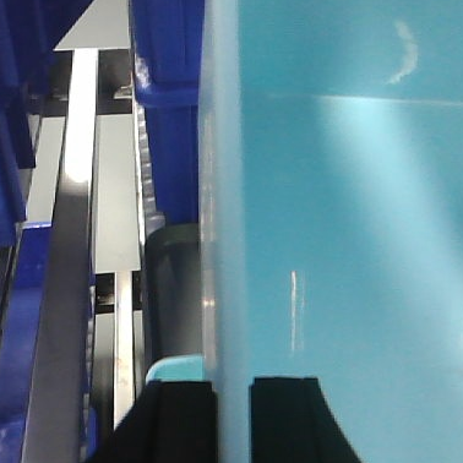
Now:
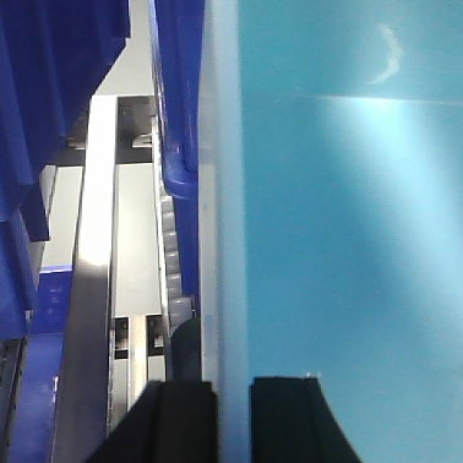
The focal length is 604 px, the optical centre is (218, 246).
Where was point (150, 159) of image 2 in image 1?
[129, 110]
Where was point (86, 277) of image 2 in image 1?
[68, 195]
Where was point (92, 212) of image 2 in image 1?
[75, 144]
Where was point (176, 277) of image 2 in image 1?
[151, 199]
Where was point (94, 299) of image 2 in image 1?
[77, 214]
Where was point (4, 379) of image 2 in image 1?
out of view
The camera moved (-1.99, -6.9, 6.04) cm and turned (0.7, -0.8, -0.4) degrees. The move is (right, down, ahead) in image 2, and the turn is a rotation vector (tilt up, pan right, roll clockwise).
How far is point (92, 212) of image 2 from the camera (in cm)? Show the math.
Same point in image 1: (75, 144)
Lens distortion: small
Without the rotation = (75, 144) rotated by (-0.7, 0.8, 0.4) degrees = (85, 151)
Disparity in y = 151 - 212 = -61 px
Pixels from centre = 151 - 246 = -95 px
Depth = (focal length · move down - pixels from centre · move ahead) / disparity = (604 · (-6.9) - (-95) · 6.04) / (-61) = (-4167.6 - (-573.8)) / (-61) = -3593.8 / (-61) = 58.9 cm
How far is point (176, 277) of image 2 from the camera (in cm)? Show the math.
Same point in image 1: (151, 199)
Lens distortion: small
Without the rotation = (151, 199) rotated by (-0.7, 0.8, 0.4) degrees = (160, 206)
Disparity in y = 206 - 277 = -71 px
Pixels from centre = 206 - 246 = -40 px
Depth = (focal length · move down - pixels from centre · move ahead) / disparity = (604 · (-6.9) - (-40) · 6.04) / (-71) = (-4167.6 - (-241.6)) / (-71) = -3926 / (-71) = 55.3 cm
